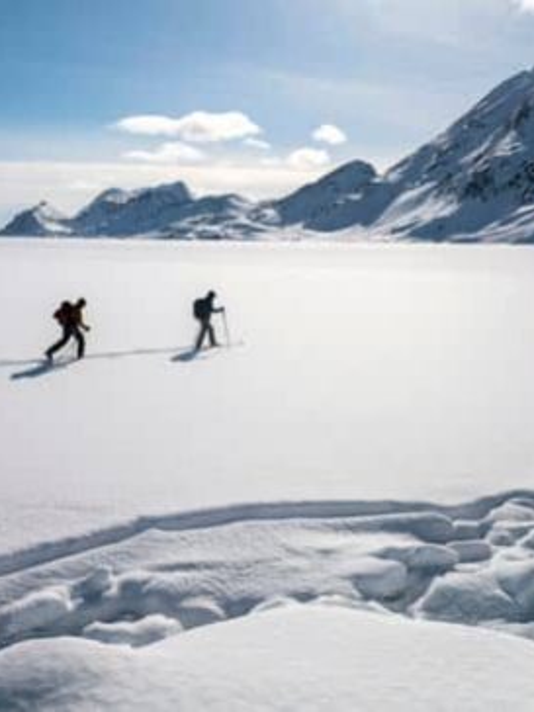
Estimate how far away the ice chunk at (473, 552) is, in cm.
650.0
